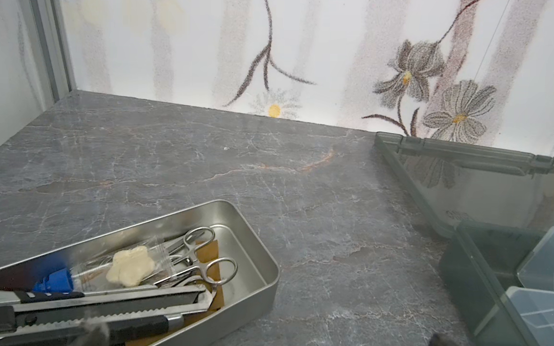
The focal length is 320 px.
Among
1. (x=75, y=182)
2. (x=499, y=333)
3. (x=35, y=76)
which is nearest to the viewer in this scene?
(x=499, y=333)

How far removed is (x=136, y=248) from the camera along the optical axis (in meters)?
0.23

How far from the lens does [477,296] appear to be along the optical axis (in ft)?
0.74

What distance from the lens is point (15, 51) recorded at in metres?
0.37

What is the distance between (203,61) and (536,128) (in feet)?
1.72

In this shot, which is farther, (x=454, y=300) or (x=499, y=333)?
(x=454, y=300)

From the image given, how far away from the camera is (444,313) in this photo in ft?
0.83

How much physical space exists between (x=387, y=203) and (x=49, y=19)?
1.514ft

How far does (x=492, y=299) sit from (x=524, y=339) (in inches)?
1.01

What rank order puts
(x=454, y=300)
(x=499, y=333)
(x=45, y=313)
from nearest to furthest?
1. (x=45, y=313)
2. (x=499, y=333)
3. (x=454, y=300)

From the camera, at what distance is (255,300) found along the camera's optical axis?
0.21 m

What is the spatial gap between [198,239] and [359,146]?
0.26 metres

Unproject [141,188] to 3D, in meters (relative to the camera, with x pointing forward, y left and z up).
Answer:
(0.306, 0.131, -0.013)

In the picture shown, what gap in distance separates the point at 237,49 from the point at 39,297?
0.36 metres

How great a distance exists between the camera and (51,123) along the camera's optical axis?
0.36 meters

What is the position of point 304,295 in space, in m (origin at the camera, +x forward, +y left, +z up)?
(0.245, -0.020, -0.085)

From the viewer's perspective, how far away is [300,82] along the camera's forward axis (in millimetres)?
473

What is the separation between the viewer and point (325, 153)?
16.11 inches

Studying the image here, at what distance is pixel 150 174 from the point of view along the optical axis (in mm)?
324

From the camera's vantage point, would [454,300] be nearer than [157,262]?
No

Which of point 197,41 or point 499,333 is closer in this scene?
point 499,333

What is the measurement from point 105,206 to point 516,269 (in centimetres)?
35.9

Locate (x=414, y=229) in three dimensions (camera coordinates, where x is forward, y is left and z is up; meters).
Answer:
(0.323, -0.134, -0.051)
